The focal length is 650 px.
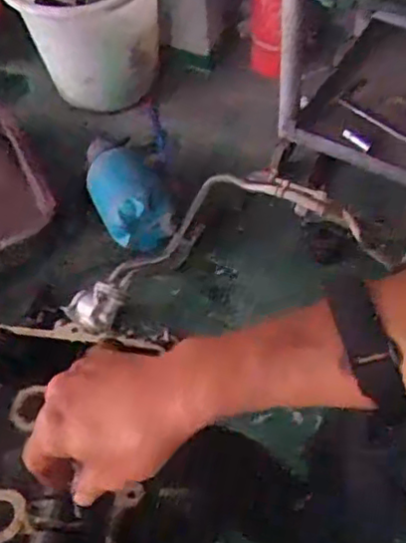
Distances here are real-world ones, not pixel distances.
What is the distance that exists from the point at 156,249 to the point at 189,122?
26.1 cm

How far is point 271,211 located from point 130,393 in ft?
2.789

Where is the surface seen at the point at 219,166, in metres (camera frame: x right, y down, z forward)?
(0.031, -0.199, 1.233)

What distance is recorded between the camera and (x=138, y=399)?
38.9 cm

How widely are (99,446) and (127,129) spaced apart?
102.2 centimetres

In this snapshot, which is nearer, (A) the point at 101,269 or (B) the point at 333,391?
(B) the point at 333,391

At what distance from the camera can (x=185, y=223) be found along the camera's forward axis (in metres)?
1.204

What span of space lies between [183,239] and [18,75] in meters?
0.641

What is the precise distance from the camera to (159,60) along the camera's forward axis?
1195 mm

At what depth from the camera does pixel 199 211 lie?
120.9cm

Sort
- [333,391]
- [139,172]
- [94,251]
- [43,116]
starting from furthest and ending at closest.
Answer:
[43,116]
[94,251]
[139,172]
[333,391]

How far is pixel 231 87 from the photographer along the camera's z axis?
116.5 cm

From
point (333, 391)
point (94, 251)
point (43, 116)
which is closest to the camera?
point (333, 391)

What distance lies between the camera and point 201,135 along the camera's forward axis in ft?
4.045

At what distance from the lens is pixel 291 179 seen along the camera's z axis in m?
1.202

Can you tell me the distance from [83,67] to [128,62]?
0.178m

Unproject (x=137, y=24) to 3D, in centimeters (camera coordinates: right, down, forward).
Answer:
(-12.3, -46.6, 121.6)

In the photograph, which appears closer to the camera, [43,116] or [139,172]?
[139,172]

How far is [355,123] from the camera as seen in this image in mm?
1110

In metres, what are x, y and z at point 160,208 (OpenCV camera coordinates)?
(-0.077, -0.115, 1.194)

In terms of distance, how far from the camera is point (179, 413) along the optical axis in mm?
379

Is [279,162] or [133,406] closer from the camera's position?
[133,406]

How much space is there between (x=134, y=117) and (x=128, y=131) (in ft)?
0.163
